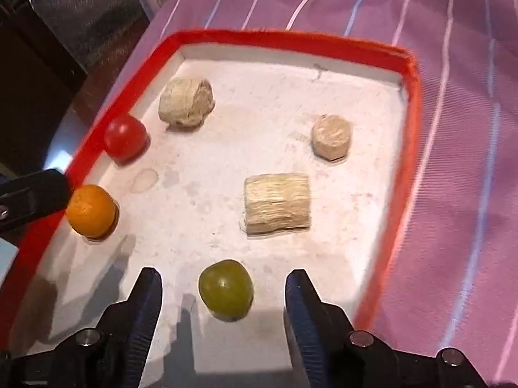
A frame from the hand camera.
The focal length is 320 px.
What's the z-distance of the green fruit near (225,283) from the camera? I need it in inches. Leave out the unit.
5.6
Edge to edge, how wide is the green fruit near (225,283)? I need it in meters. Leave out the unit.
0.025
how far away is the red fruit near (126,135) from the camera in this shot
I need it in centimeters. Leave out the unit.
21.6
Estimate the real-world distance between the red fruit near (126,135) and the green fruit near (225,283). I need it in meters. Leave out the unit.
0.129
